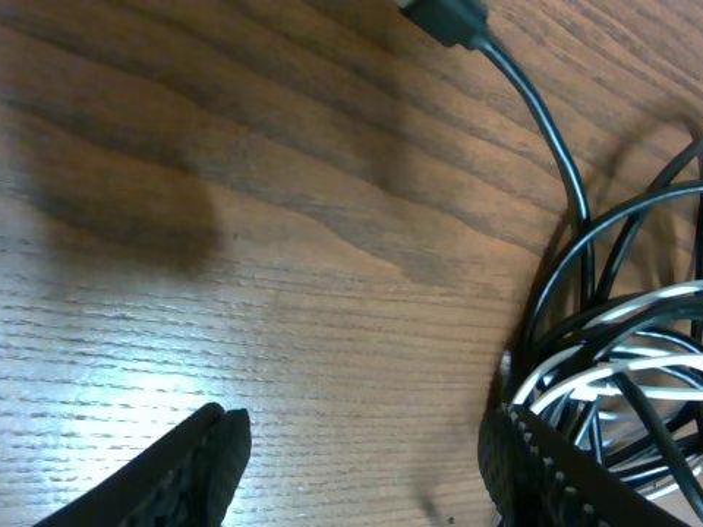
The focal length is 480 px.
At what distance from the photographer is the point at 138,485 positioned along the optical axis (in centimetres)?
6.3

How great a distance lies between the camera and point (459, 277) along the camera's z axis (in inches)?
6.08

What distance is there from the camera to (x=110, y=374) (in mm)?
120

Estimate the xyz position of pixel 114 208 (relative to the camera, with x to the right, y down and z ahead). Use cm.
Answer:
(-5.4, -1.3, 11.0)

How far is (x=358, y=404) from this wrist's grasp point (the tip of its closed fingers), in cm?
5.9

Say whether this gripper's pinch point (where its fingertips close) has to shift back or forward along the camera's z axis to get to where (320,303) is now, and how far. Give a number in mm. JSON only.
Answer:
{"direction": "forward", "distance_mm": 42}

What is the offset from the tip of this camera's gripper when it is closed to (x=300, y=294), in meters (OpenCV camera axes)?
(-0.016, -0.025, 0.039)

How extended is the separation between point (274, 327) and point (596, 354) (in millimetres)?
100

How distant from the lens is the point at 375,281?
14.3cm

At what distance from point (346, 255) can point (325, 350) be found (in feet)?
0.097

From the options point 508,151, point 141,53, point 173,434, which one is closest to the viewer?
point 173,434

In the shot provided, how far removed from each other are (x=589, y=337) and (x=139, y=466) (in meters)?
0.138

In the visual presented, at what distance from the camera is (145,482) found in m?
0.063

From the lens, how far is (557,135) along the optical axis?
15.1 cm

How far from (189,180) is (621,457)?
18.8 cm

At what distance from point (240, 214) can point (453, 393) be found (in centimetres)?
9.9

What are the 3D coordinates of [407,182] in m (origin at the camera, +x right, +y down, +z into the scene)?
(0.016, -0.023, 0.137)

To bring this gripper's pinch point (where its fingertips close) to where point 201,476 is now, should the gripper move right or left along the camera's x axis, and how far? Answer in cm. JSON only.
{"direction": "left", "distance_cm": 2.3}

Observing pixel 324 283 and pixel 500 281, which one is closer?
pixel 324 283

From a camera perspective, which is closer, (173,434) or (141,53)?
(173,434)

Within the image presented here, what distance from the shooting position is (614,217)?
0.514 feet

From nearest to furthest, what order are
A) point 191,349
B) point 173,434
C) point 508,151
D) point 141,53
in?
point 173,434, point 141,53, point 191,349, point 508,151

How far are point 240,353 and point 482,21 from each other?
0.113 m

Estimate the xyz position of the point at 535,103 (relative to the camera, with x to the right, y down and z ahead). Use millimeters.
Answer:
(56, -49, 144)

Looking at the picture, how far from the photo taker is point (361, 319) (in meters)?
0.144

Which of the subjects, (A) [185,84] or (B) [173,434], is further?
(A) [185,84]

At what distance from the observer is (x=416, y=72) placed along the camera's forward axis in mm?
129
